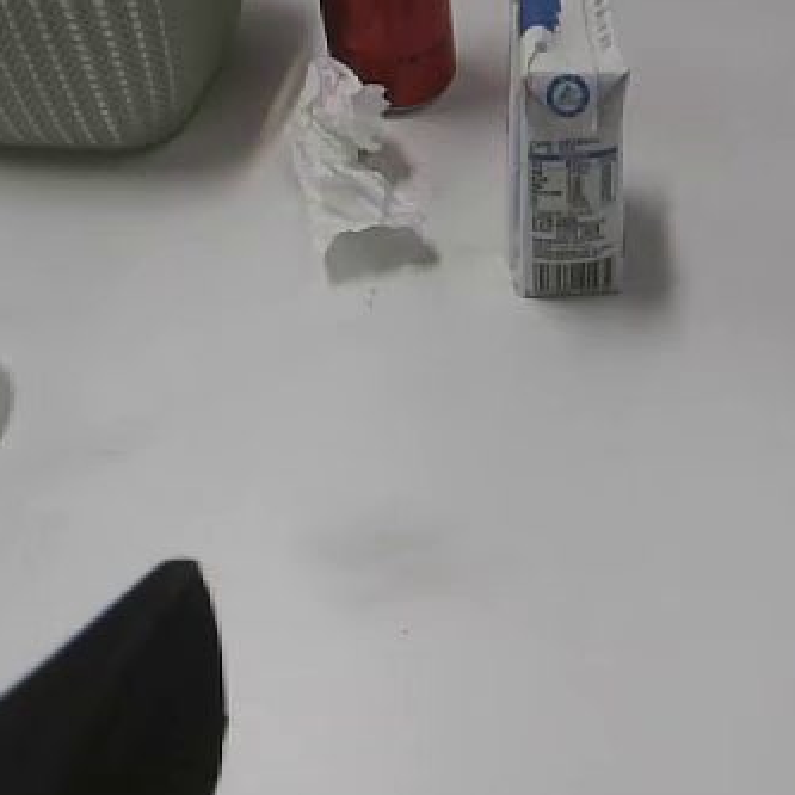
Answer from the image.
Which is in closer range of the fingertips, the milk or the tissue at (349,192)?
milk
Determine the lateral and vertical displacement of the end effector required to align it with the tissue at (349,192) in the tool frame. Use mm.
left: 61, down: 41
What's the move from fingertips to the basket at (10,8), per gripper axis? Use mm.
left: 180, up: 27, forward: 359
